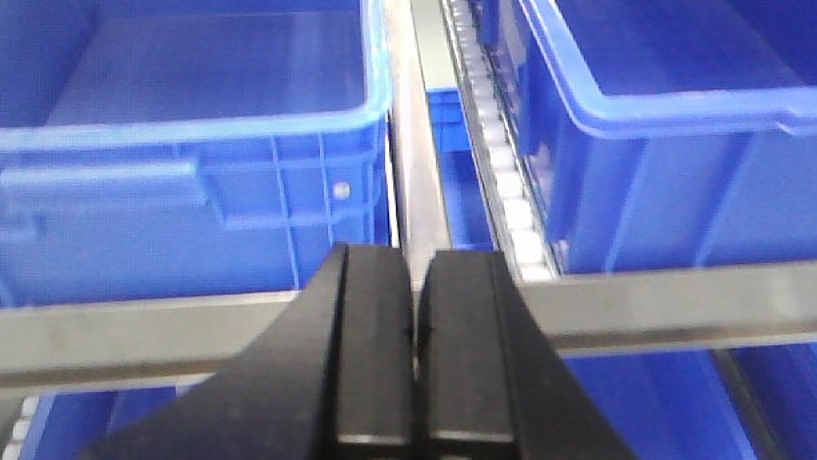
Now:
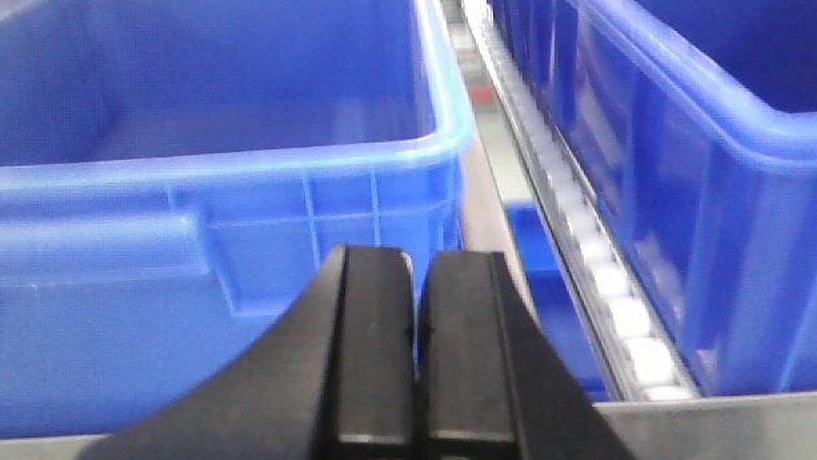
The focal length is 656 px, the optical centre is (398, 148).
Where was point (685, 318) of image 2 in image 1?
[550, 220]
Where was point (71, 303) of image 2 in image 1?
[104, 218]
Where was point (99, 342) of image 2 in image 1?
[124, 242]
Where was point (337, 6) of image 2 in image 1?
out of view
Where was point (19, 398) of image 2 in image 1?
[63, 277]
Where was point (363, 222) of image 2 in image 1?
[314, 163]
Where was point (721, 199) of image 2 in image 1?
[571, 145]
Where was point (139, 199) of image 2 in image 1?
[152, 152]
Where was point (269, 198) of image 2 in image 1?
[246, 150]
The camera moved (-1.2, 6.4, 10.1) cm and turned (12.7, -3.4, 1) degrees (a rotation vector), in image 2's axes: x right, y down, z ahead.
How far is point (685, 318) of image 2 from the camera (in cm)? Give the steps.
Same point in image 1: (550, 220)
Lens distortion: small
With the camera's turn undone = (550, 220) rotated by (-12.7, 3.4, -1) degrees = (603, 373)
Parallax in x = 603 − 685 = -82 px
Pixels from centre = 603 − 398 = 205 px
Depth = (focal length × move right − pixels from centre × move ahead) / parallax = (656 × (-1.2) − 205 × 10.1) / (-82) = (-787.2 − 2070.5) / (-82) = -2857.7 / (-82) = 34.8 cm
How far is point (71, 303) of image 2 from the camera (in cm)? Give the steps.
Same point in image 1: (104, 218)
Lens distortion: small
With the camera's turn undone = (104, 218) rotated by (-12.7, 3.4, -1) degrees = (139, 373)
Parallax in y = 373 − 303 = 70 px
Pixels from centre = 373 − 148 = 225 px
Depth = (focal length × move down − pixels from centre × move ahead) / parallax = (656 × 6.4 − 225 × 10.1) / 70 = (4198.4 − 2272.5) / 70 = 1925.9 / 70 = 27.5 cm
